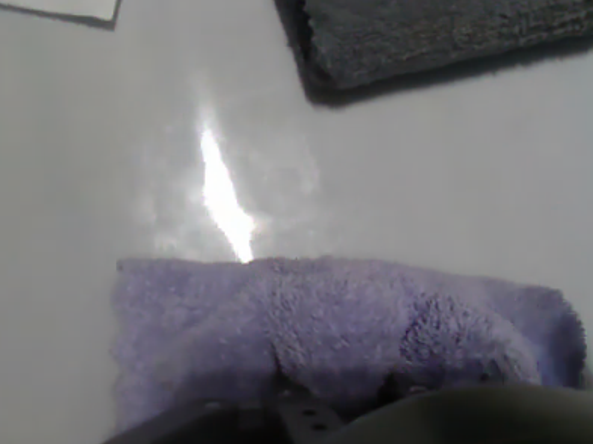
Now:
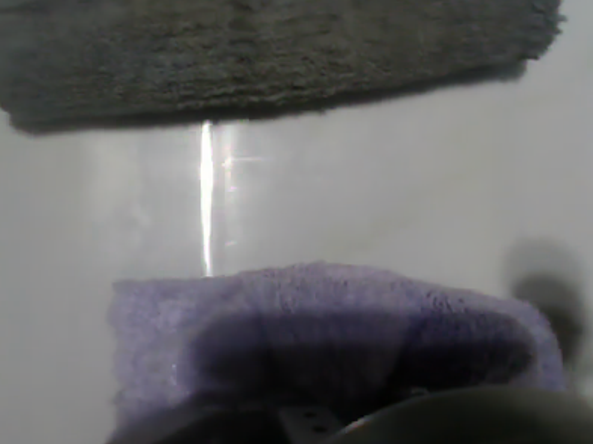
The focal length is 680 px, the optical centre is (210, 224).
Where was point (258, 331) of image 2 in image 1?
moved
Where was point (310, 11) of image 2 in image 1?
out of view
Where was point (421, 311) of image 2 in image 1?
moved
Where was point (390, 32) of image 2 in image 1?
out of view
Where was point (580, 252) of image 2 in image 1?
out of view
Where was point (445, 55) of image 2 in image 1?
out of view
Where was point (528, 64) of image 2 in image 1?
out of view
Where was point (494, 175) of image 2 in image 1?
out of view
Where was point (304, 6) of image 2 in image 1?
out of view
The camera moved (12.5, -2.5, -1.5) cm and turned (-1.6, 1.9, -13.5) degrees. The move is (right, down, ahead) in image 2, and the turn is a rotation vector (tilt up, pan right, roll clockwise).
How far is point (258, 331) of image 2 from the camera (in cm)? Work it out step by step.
In image 1: it moved, so can't triangulate
Depth ≈ 16.4 cm
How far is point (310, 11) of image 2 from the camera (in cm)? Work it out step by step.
In image 1: out of view, so can't triangulate
Depth ≈ 22.0 cm
